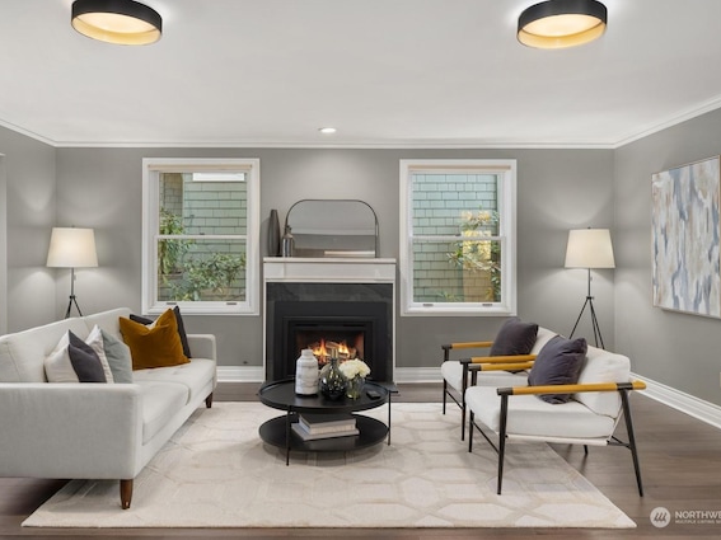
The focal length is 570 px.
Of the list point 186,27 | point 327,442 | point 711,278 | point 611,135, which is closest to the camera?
point 186,27

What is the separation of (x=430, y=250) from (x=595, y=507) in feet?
11.3

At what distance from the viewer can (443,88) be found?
4.05 meters

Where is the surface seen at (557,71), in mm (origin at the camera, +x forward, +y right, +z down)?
(3728, 1278, -1288)

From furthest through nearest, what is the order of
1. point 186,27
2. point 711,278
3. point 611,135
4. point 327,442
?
point 611,135 > point 711,278 > point 327,442 > point 186,27

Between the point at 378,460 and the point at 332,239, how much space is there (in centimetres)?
276

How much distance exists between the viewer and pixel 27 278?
5285 millimetres

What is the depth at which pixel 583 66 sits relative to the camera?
362 cm

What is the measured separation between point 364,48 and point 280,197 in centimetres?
274

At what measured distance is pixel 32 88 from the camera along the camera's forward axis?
4.00 metres

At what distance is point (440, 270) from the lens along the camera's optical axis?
19.7 feet

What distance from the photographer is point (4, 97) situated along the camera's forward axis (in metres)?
4.21

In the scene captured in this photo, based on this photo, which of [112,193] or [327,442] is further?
[112,193]

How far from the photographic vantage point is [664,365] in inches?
201

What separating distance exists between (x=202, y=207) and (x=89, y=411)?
11.5 feet

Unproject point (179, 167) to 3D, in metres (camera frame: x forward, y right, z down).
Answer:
(5.84, -1.88, -1.07)

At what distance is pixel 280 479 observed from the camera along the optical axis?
3.18m

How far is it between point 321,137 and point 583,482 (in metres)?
3.82

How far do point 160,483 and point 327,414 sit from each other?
107 cm

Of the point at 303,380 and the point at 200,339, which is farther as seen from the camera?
the point at 200,339

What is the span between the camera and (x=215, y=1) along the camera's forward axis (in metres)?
2.66

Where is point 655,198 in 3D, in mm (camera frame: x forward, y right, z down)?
(5137, 2623, -634)

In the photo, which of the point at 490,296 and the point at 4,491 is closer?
the point at 4,491
